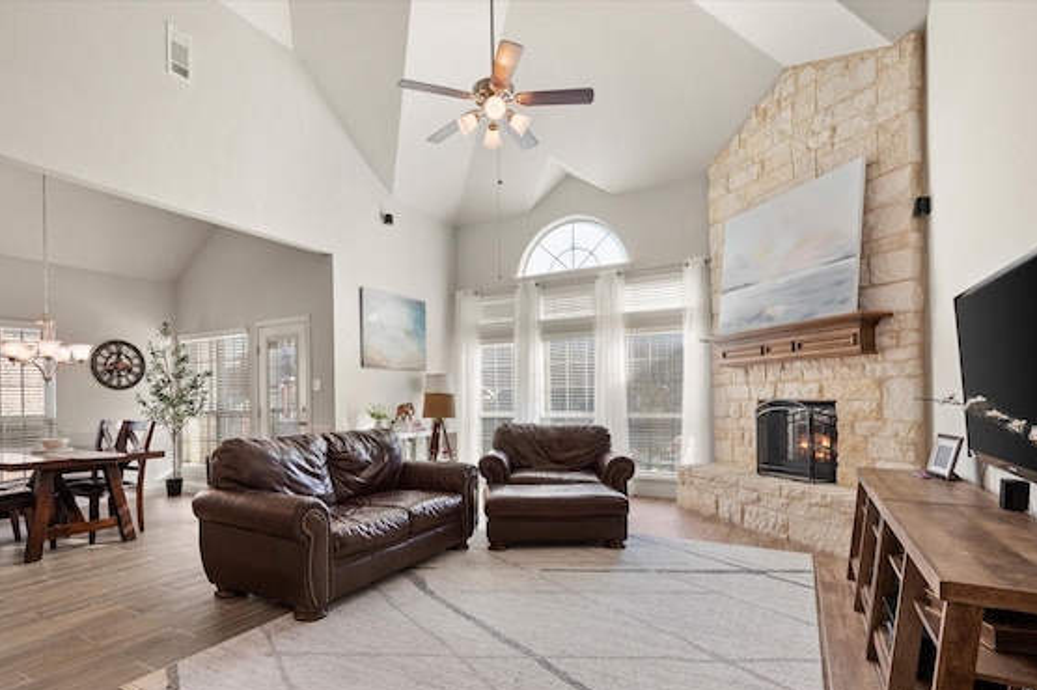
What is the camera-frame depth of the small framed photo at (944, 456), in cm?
314.3
